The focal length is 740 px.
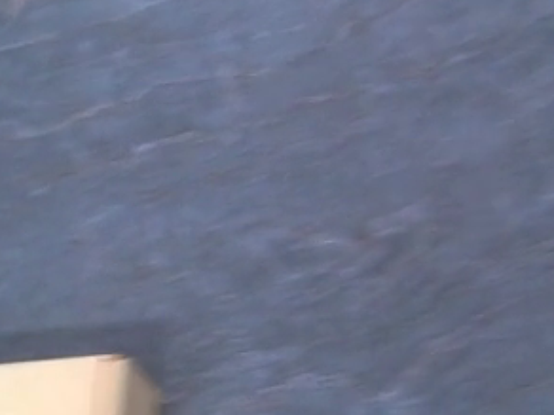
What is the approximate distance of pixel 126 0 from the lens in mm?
456

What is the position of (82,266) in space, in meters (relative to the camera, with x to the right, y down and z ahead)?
(-0.089, 0.028, 0.353)

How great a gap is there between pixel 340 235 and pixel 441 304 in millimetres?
57

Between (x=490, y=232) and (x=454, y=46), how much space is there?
0.377 feet

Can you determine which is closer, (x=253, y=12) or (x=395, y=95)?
(x=395, y=95)

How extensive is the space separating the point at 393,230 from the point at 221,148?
101mm

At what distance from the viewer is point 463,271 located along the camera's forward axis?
31.0 centimetres

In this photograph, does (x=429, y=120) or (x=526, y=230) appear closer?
(x=526, y=230)

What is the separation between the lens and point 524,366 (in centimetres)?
28.1

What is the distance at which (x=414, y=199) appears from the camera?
1.101 feet

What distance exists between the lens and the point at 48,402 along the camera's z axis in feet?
0.883

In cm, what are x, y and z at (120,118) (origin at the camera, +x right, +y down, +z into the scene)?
(-8.1, -4.6, 40.2)

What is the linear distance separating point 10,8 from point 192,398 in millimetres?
289

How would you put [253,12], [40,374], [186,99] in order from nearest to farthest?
[40,374], [186,99], [253,12]

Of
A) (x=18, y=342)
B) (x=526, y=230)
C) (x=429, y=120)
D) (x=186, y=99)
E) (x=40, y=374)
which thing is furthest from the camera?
(x=186, y=99)

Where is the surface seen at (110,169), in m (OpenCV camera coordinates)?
(-0.082, -0.018, 0.384)

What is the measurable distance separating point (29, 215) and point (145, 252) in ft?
0.225

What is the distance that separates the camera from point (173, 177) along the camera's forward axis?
37.3 cm

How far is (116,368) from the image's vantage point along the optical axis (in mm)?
272

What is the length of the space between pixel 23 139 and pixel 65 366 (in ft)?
0.560

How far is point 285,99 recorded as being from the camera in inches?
15.22

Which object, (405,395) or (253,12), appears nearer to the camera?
(405,395)

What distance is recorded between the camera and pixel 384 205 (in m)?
0.338
